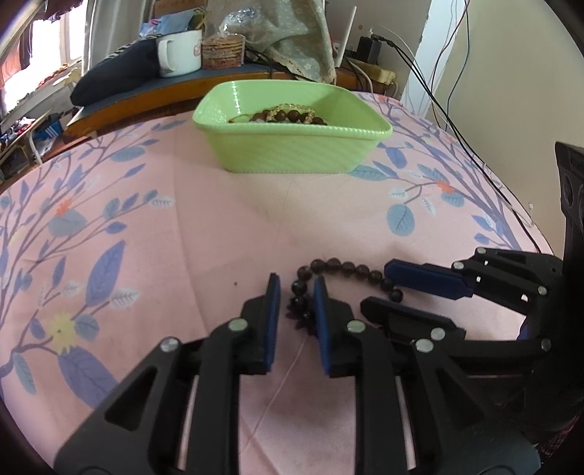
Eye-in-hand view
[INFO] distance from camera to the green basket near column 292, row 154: 17.2 cm
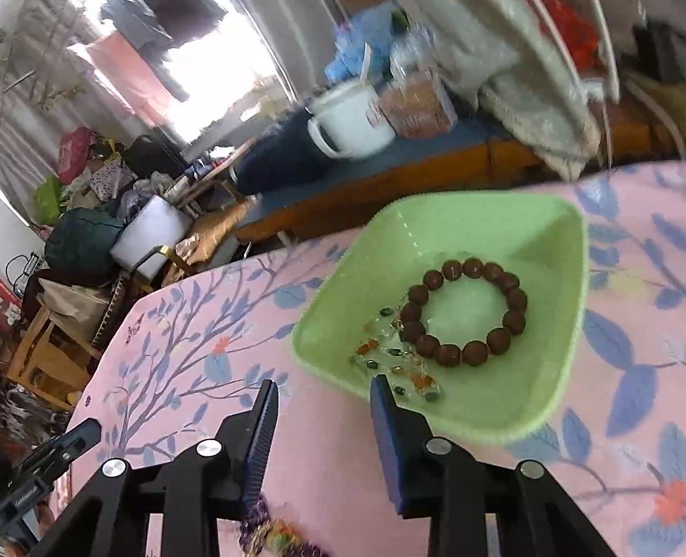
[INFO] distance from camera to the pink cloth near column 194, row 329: 40.9 cm
